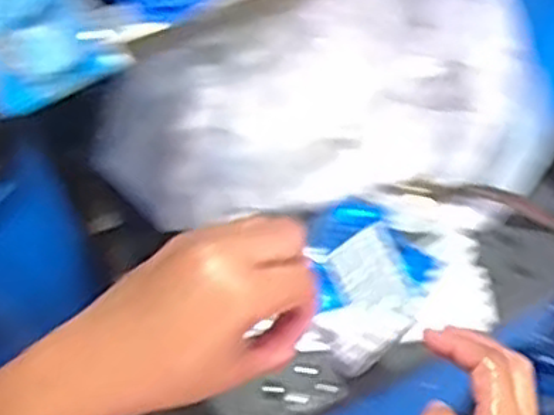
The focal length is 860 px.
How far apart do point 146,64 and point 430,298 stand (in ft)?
0.948

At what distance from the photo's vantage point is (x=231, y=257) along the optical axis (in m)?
0.394

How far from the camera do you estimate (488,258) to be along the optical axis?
0.669 meters

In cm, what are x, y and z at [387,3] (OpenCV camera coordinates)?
(8.9, -16.4, 67.9)

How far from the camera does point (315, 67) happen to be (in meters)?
0.661

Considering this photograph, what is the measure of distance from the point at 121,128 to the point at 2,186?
0.175 m

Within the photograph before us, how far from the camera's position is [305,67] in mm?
662

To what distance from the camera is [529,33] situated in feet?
2.135

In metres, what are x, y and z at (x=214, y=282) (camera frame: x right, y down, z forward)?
(-0.028, 0.033, 0.386)

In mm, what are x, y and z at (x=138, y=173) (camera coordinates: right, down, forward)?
(-106, -27, 664)

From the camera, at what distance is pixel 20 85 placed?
0.454 metres

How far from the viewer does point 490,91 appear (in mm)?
672

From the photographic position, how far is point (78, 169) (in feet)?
2.046

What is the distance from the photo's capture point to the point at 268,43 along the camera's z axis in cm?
67.2
